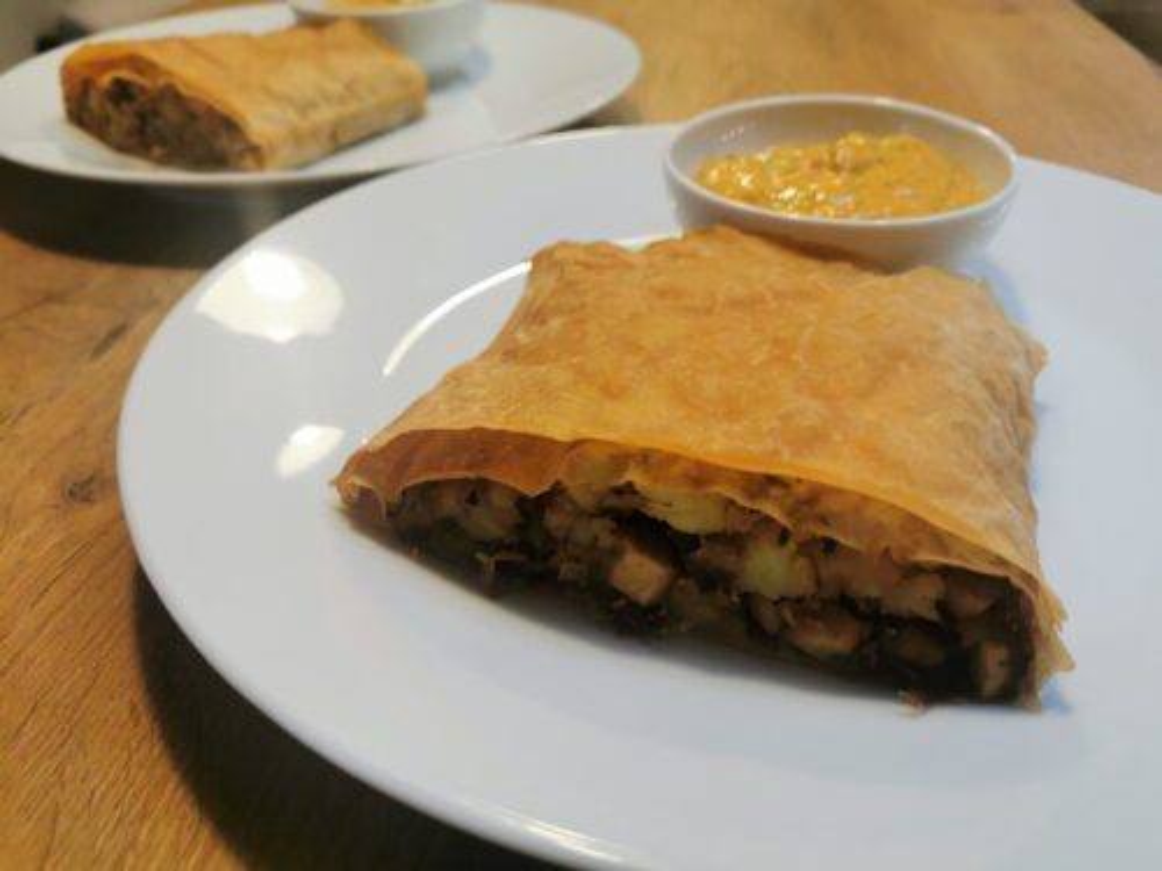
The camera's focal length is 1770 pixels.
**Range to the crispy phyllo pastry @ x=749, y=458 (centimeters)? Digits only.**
32.0

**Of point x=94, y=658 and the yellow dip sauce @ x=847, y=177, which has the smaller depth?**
point x=94, y=658

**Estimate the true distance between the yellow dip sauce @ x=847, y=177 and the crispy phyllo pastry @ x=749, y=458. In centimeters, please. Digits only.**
12.1

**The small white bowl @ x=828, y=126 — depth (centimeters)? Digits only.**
45.1

